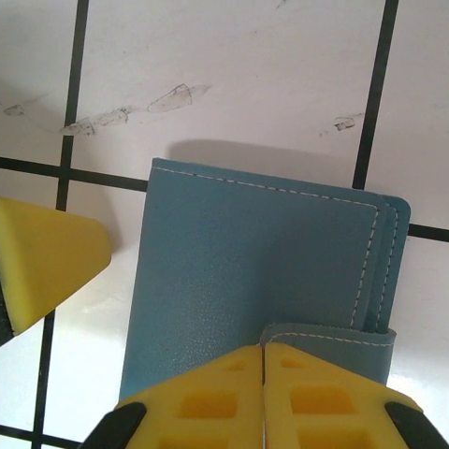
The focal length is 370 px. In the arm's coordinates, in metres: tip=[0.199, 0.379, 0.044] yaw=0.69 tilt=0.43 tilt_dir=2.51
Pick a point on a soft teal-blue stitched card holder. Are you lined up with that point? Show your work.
Soft teal-blue stitched card holder: at (238, 262)
Where the gripper would land: (270, 339)
Gap right in the image ≈ -0.009 m
Gap up in the image ≈ 0.023 m
Image right, in the arm's axes = (cos(yaw), sin(yaw)) = (cos(0.69), sin(0.69)) = (0.771, 0.637)
Image up, in the arm's axes = (-sin(yaw), cos(yaw)) = (-0.637, 0.771)
Move = gap right × image right + gap up × image up = -0.009 × (0.771, 0.637) + 0.023 × (-0.637, 0.771) = (-0.022, 0.012) m
New position = tip + move = (0.199, 0.379) + (-0.022, 0.012) = (0.177, 0.391) m
Length of the move = √((-0.022)² + 0.012²) = 0.025 m
Lined up (within 0.02 m)? 0.025 ≥ 0.02, so no
